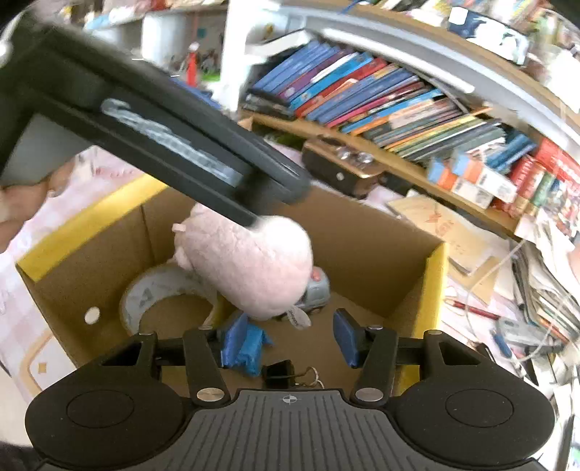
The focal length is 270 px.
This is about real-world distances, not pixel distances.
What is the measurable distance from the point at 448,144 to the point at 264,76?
42.6 cm

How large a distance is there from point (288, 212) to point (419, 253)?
119 mm

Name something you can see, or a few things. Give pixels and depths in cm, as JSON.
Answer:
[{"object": "tape roll", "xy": [162, 300], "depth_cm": 23.6}, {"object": "pink plush toy", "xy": [253, 267], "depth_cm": 17.3}, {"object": "cardboard box", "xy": [380, 235], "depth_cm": 21.2}]

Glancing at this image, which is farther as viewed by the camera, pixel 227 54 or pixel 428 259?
pixel 227 54

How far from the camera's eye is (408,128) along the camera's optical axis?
1.531 feet

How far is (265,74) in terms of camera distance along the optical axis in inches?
21.26

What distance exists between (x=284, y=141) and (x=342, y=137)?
12.1cm

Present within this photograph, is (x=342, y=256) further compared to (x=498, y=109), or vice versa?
(x=498, y=109)

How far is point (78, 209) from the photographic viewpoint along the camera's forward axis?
0.298 meters

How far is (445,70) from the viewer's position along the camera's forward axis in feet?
1.313

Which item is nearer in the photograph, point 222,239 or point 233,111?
point 222,239

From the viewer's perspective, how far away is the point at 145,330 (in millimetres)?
212

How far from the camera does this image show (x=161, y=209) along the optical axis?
21.5cm

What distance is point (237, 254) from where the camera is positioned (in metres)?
0.172

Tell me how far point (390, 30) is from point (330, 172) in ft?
1.130

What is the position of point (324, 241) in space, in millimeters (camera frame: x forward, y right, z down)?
(242, 30, -8)

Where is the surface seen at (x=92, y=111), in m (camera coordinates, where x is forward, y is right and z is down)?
(0.042, -0.044, -0.031)

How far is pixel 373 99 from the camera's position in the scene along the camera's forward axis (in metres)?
0.462
